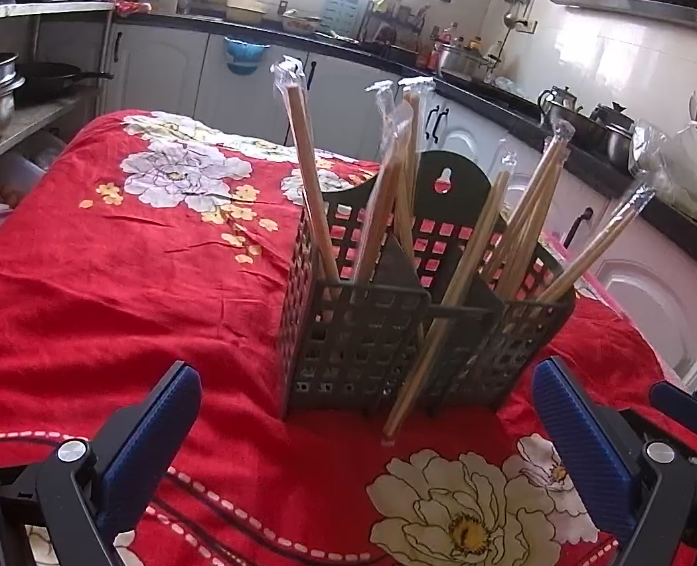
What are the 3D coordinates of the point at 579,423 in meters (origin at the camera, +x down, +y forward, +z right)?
(0.035, 0.083, 0.055)

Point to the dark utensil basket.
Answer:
(413,338)

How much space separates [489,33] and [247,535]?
236.7 cm

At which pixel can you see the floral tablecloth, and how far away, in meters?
(95,284), 0.270 meters

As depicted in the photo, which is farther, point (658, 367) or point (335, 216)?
point (658, 367)

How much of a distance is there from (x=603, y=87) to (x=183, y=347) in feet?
5.190

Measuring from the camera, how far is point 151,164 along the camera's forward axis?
1.467 ft

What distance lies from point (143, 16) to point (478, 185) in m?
1.602

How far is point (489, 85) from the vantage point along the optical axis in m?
1.194

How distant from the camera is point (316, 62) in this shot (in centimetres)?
146.4

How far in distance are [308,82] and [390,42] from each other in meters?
0.649

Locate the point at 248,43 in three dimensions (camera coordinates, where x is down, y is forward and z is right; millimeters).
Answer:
(-911, 1347, -392)

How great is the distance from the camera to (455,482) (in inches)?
9.06

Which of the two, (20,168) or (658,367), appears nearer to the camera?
(658,367)

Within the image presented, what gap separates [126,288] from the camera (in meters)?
0.283

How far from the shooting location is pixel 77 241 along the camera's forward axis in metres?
0.307

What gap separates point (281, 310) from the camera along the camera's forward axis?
32.9 cm

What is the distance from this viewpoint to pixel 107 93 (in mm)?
1329

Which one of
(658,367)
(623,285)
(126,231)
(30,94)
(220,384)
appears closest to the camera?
(220,384)
